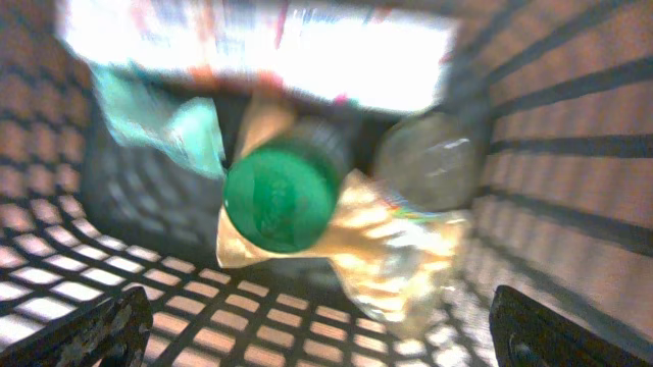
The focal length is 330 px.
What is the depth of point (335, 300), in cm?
29.7
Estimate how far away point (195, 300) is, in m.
0.258
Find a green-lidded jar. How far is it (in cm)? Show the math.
Position in the image: (284, 181)
Edges: (262, 145), (323, 230)
Span in pixels = sqrt((323 - 262)^2 + (230 - 145)^2) = 105 px
True span: about 6.0 cm
Depth = focal length * true span / span in pixels = 330 * 6.0 / 105 = 18.9 cm
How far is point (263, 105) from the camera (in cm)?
28.1
